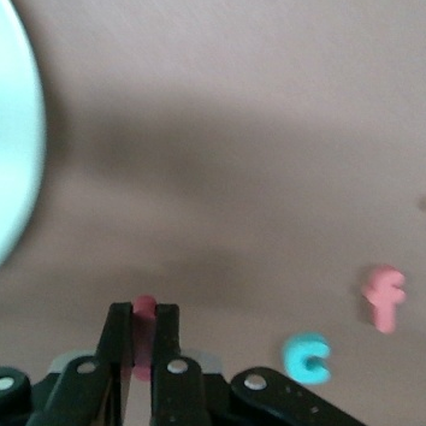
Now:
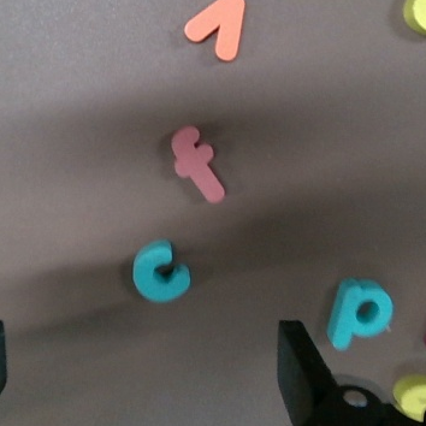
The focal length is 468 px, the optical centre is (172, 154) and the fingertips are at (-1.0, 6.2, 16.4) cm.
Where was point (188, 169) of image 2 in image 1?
[377, 300]
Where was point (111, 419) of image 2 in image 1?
out of view
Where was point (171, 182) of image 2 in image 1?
[356, 298]
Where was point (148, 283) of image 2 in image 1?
[295, 362]
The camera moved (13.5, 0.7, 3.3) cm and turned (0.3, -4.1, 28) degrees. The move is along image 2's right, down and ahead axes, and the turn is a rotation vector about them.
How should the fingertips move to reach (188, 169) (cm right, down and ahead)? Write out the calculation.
Same point in image 1: (377, 300)
Lens distortion: small
Without the rotation = (377, 300) rotated by (-0.3, 4.1, -28) degrees = (465, 182)
Parallax in x = 465 - 188 = 277 px
Pixels from centre = 465 - 172 = 293 px
Depth = (focal length * move right - pixels from centre * move ahead) / parallax = (468 * 13.5 - 293 * 3.3) / 277 = (6318 - 966.9) / 277 = 5351.1 / 277 = 19.3 cm
Right of the camera = (x - centre x) * depth / focal length = (188 - 172) * 19.3 / 468 = 0.7 cm
Down from the camera = (y - centre y) * depth / focal length = (169 - 154) * 19.3 / 468 = 0.6 cm
Offset = (right, down, depth) - fingertips = (0.7, 0.6, 19.3) - (-1.0, 6.2, 16.4) = (1.7, -5.6, 2.9) cm
Between the fingers? no
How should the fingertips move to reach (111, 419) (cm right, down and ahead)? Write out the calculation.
Same point in image 1: out of view, so can't triangulate
Depth by eye ≈ 21.7 cm
Right of the camera = (x - centre x) * depth / focal length = (111 - 172) * 21.7 / 468 = -2.8 cm
Down from the camera = (y - centre y) * depth / focal length = (419 - 154) * 21.7 / 468 = 12.3 cm
Offset = (right, down, depth) - fingertips = (-2.8, 12.3, 21.7) - (-1.0, 6.2, 16.4) = (-1.8, 6.1, 5.3) cm
Between the fingers? no
